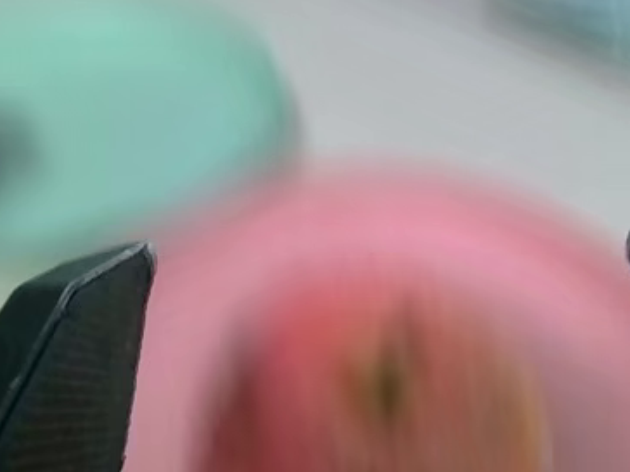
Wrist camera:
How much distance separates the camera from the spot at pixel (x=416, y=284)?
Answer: Depth: 23.3 centimetres.
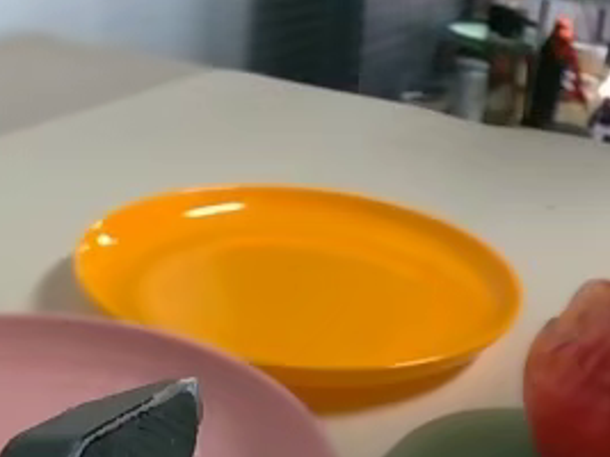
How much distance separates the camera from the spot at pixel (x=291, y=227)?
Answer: Depth: 50.5 centimetres.
